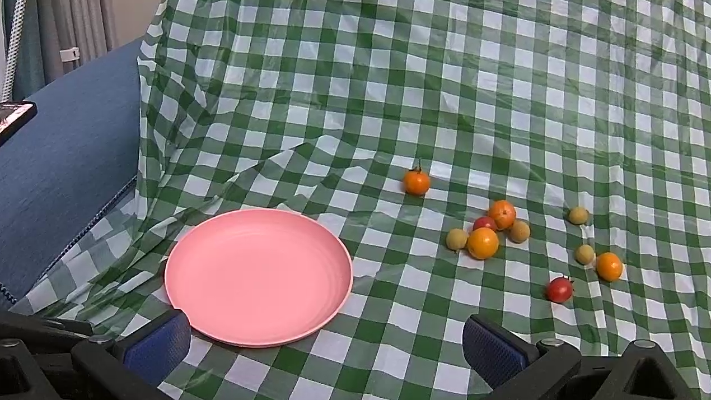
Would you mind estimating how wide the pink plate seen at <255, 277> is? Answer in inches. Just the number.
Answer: 7.8
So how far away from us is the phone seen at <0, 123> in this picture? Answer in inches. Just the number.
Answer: 14.2
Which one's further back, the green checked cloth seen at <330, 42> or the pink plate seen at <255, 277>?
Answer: green checked cloth
